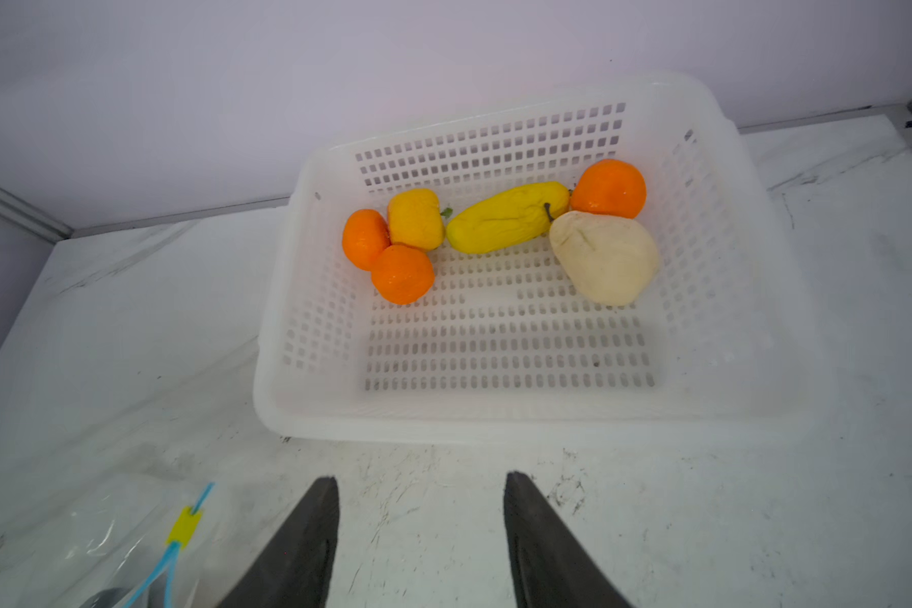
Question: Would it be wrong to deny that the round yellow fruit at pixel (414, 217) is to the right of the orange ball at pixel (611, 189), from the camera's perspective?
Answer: No

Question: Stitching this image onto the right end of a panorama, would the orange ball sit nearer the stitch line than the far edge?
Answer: No

